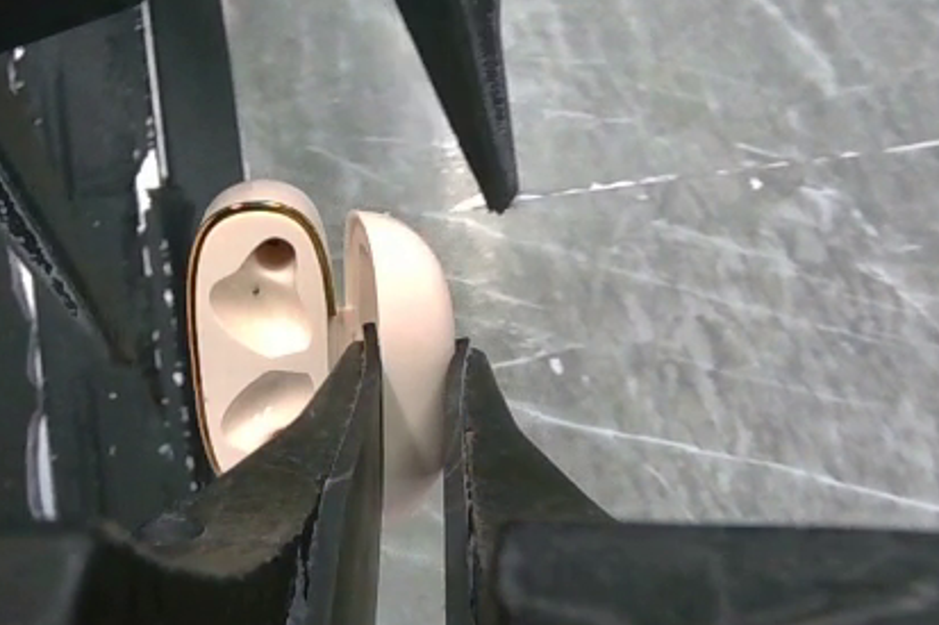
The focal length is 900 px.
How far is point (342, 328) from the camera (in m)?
0.15
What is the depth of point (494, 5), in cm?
18.2
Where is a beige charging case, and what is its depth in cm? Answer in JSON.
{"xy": [273, 330], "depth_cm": 14.7}
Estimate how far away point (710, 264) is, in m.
0.45
